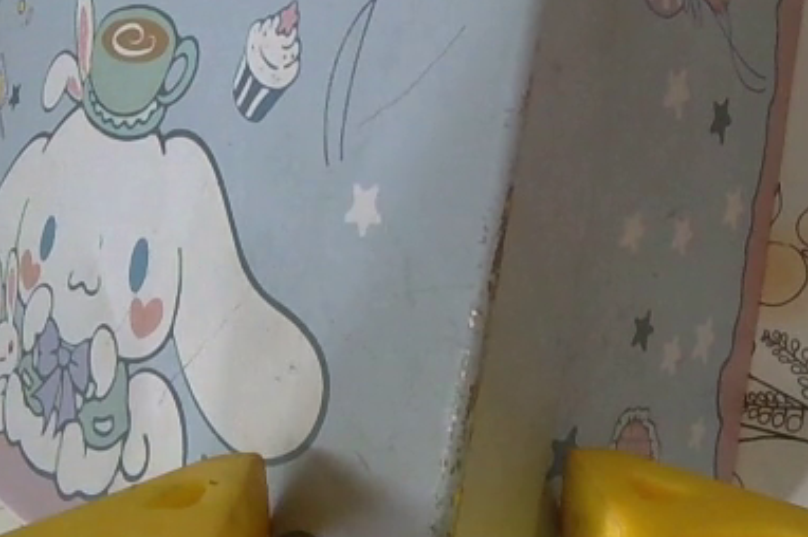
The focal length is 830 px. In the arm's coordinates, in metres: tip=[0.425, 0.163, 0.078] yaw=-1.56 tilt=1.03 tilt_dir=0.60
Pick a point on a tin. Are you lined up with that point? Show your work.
Tin: pixel (360, 56)
Spot straight below the gripper: (418, 493)
Offset right in the picture: about 0.005 m (measured parallel to the ground, though from here the point appears left of the landing spot)
Offset up in the picture: about 0.049 m
Picture right, in the arm's axes = (cos(yaw), sin(yaw)) = (cos(-1.56), sin(-1.56)) = (0.011, -1.000)
Picture up, in the arm's axes = (-sin(yaw), cos(yaw)) = (1.000, 0.011)
Move = offset right * picture right + offset up * picture up = 0.005 * (0.011, -1.000) + 0.049 * (1.000, 0.011) = (0.049, -0.004) m
New position = tip + move = (0.425, 0.163) + (0.049, -0.004) = (0.474, 0.159) m
Length of the move = sqrt(0.049^2 + (-0.004)^2) = 0.049 m
Lined up (within 0.02 m)? 0.049 >= 0.02, so no
